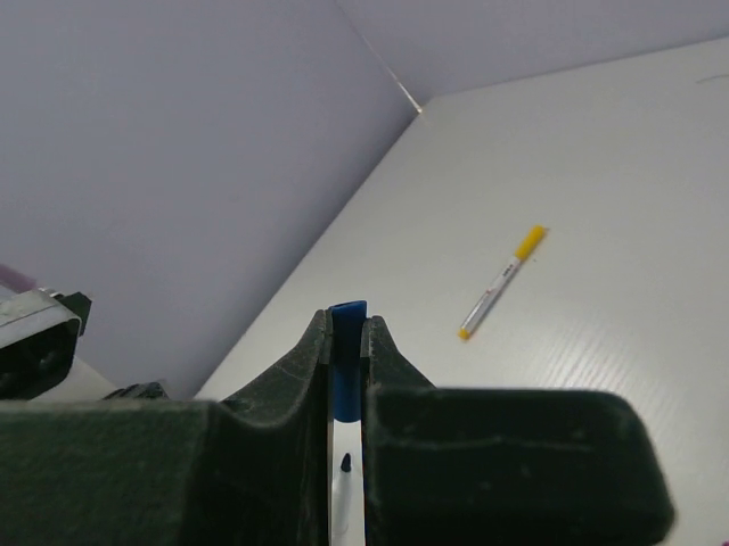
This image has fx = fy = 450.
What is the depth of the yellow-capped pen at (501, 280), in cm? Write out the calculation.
Actual size ≈ 14.3 cm
Edge pixels: (460, 337), (542, 226)
Size in pixels = √((542 − 460)² + (337 − 226)²) = 138 px
Depth = focal length × actual size ÷ size in pixels = 450 × 14.3 ÷ 138 = 46.6 cm
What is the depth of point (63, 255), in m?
0.638
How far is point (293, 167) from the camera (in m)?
0.803
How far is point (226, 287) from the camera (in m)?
0.773
